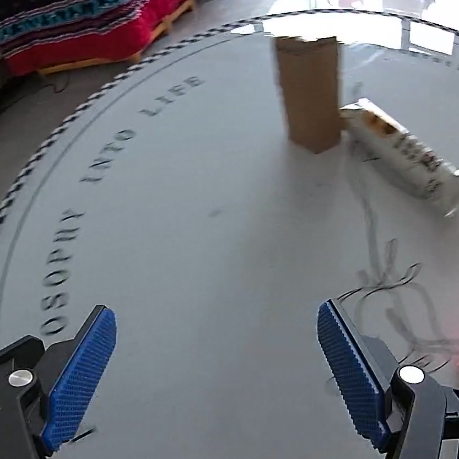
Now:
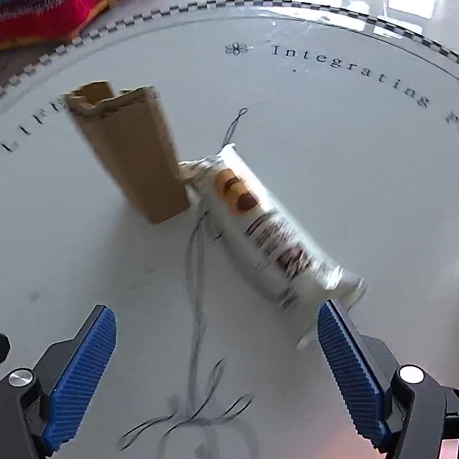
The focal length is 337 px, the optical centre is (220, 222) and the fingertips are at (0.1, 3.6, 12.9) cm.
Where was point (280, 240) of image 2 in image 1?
[419, 148]
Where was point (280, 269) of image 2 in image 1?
[424, 166]
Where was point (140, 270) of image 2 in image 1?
[312, 185]
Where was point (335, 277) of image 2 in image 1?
out of view
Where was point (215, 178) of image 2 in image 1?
[363, 115]
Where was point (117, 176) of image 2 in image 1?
[294, 113]
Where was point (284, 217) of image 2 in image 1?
[415, 138]
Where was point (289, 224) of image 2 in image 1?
[420, 140]
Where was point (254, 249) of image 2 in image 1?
[403, 157]
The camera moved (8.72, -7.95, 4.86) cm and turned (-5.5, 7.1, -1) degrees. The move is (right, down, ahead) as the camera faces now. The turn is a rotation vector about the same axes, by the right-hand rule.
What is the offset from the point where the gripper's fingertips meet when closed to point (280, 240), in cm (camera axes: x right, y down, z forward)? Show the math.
In image 1: (419, 148)
Lens distortion: too large to triangulate
Depth ≈ 16.9 cm
Right of the camera = (x − centre x) × depth / focal length = (280 − 220) × 16.9 / 337 = 3.0 cm
Down from the camera = (y − centre y) × depth / focal length = (240 − 222) × 16.9 / 337 = 0.9 cm
Offset = (right, down, depth) − fingertips = (3.0, 0.9, 16.9) − (0.1, 3.6, 12.9) = (2.9, -2.7, 4.0) cm
If I closed now, would that point be between the fingertips? no
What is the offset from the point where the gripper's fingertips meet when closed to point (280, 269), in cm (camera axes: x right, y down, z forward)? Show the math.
In image 1: (424, 166)
Lens distortion: too large to triangulate
Depth ≈ 16.7 cm
Right of the camera = (x − centre x) × depth / focal length = (280 − 220) × 16.7 / 337 = 3.0 cm
Down from the camera = (y − centre y) × depth / focal length = (269 − 222) × 16.7 / 337 = 2.3 cm
Offset = (right, down, depth) − fingertips = (3.0, 2.3, 16.7) − (0.1, 3.6, 12.9) = (2.9, -1.3, 3.8) cm
If I closed now, would that point be between the fingertips? no
